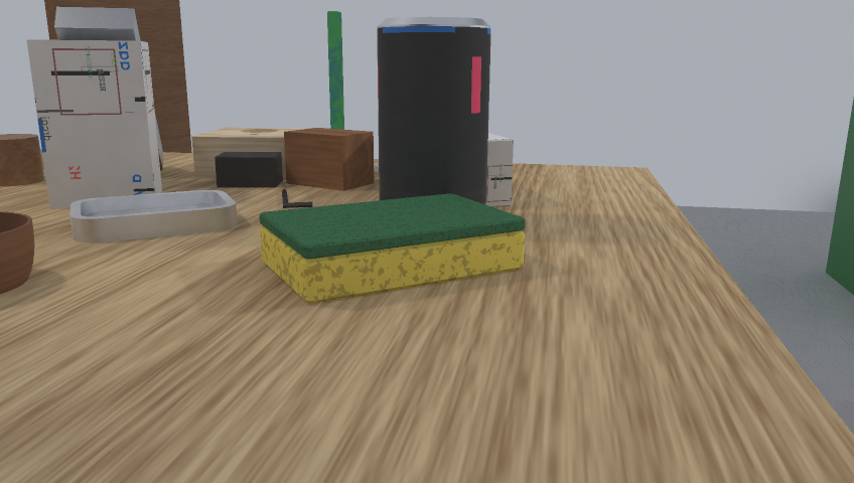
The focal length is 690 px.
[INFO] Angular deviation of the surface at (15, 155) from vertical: 0 degrees
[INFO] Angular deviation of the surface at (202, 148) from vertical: 0 degrees
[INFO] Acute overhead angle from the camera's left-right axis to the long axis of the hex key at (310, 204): 78 degrees
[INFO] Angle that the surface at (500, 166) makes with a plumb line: 0 degrees
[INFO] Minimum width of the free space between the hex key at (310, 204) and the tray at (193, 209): 37 mm
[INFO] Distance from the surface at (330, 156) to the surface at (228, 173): 84 mm
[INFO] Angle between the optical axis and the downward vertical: 75 degrees
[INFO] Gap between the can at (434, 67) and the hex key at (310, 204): 64 mm
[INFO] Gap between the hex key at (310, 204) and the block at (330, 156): 32 mm
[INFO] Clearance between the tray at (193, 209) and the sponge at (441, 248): 77 mm
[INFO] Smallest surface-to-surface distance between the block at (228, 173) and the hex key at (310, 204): 26 mm
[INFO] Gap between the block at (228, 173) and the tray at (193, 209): 82 mm
